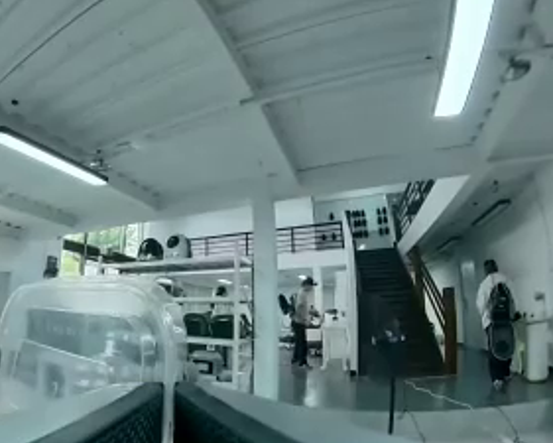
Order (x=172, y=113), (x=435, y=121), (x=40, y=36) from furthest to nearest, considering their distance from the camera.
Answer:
(x=435, y=121), (x=172, y=113), (x=40, y=36)

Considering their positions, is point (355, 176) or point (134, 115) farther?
point (355, 176)

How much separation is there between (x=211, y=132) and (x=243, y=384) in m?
2.560

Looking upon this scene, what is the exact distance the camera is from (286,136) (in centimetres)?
292.6

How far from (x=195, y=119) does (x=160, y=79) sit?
0.506 metres

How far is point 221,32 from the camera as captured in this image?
1558 mm

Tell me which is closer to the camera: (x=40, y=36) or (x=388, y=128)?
(x=40, y=36)

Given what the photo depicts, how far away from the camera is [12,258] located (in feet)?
12.449

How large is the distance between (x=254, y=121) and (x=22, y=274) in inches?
183.12

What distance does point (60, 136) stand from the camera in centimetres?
234.2

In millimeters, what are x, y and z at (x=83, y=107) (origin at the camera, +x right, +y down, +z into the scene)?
(-1538, -1007, 2053)

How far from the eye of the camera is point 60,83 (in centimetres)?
173.4

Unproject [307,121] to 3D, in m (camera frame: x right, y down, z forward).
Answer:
(0.303, -0.886, 2.708)

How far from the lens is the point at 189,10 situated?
1.316m

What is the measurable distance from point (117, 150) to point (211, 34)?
1.837m

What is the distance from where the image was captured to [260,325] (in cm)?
319.1

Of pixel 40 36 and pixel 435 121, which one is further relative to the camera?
pixel 435 121

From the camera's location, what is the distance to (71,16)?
4.208ft

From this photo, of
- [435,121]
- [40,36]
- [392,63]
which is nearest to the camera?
[40,36]

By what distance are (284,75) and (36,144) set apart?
2.037 meters

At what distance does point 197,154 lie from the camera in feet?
10.079

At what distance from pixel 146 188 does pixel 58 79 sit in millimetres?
2134

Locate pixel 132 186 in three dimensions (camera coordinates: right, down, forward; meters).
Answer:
(-1.810, -0.485, 3.511)
